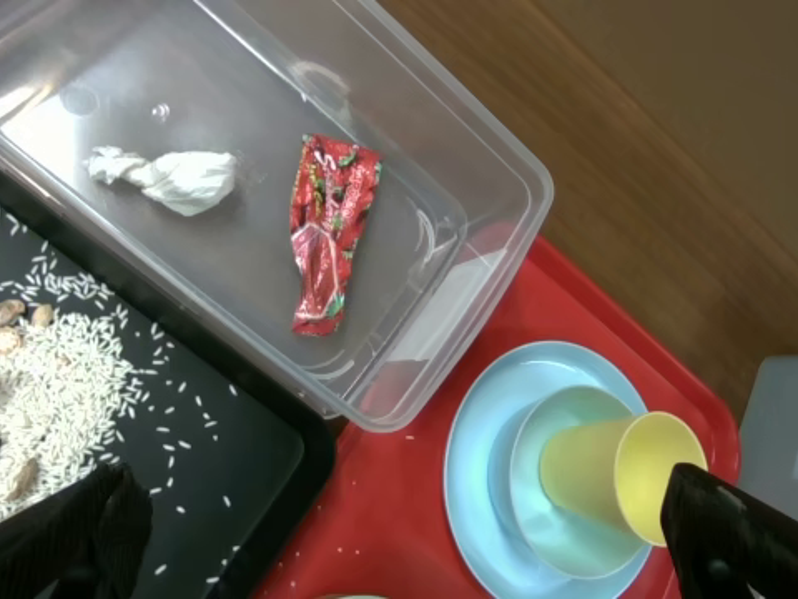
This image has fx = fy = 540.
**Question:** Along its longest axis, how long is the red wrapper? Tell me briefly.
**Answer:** About 5.2 inches, I think.

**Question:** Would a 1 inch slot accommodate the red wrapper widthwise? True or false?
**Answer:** false

